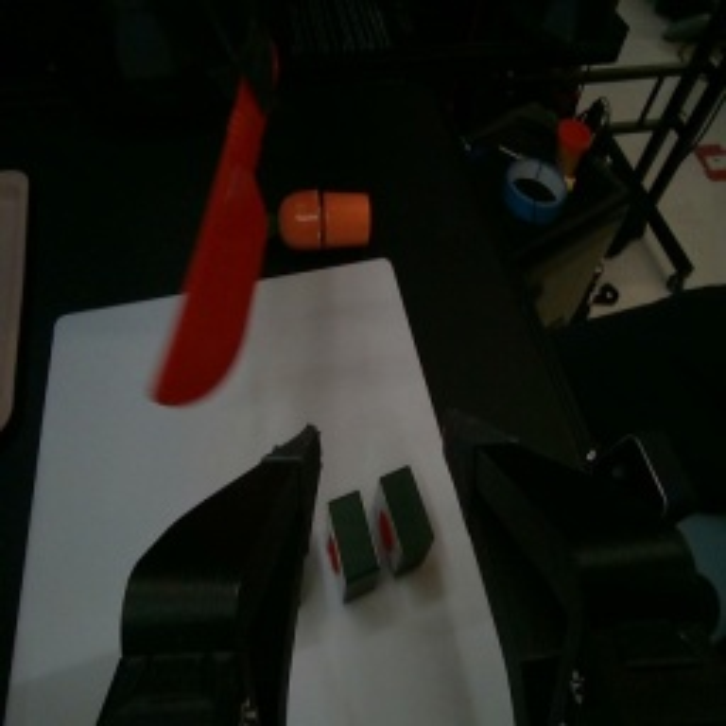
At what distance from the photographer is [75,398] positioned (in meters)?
0.312

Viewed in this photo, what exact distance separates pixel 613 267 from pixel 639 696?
138.3 cm

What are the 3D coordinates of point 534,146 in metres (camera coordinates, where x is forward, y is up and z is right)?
(0.621, 0.241, 0.245)

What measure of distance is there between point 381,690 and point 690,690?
0.705 feet

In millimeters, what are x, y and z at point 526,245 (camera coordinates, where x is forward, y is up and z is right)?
(549, 119, 205)

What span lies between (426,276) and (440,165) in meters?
0.115

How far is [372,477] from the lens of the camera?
30.5 cm

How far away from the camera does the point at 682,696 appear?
64 millimetres

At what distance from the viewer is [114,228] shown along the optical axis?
38.0cm

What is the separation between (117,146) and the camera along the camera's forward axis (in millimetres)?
425

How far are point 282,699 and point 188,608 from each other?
4.2 centimetres

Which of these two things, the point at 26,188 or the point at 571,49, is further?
the point at 571,49

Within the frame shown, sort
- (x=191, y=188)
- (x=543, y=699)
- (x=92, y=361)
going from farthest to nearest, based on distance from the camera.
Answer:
(x=191, y=188) > (x=92, y=361) > (x=543, y=699)

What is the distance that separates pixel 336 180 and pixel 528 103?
0.411 m

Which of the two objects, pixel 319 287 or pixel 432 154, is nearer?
pixel 319 287

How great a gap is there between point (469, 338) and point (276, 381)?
0.157 metres

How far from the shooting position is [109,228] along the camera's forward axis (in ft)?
1.245

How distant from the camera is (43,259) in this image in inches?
14.17

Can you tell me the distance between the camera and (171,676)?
0.069 meters

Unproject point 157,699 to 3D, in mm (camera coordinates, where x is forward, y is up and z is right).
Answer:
(67, -38, -32)

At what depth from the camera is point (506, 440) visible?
0.114 meters

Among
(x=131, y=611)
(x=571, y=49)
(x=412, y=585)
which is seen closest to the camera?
(x=131, y=611)

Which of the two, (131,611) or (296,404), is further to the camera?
(296,404)
